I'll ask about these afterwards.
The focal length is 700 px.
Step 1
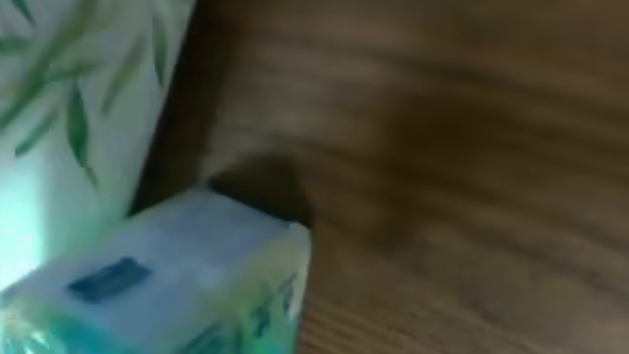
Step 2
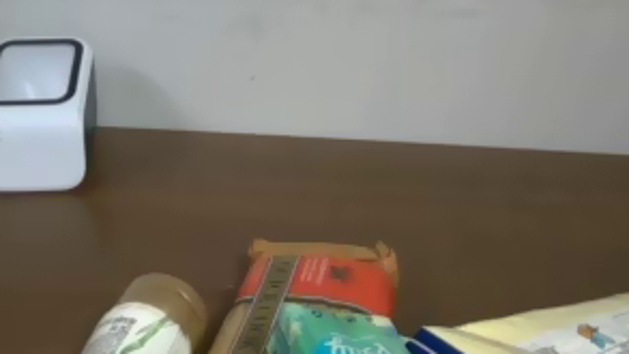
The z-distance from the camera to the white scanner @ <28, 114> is 498 millimeters.
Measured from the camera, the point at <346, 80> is 611 millimeters away.
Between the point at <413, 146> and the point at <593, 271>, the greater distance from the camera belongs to the point at <413, 146>.
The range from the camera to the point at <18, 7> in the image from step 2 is 594 millimeters.
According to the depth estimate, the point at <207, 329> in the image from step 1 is 92 millimeters from the camera.
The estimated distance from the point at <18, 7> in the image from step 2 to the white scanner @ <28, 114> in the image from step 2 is 150 millimeters.
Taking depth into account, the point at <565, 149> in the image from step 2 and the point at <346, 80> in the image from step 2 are 196 millimeters apart.
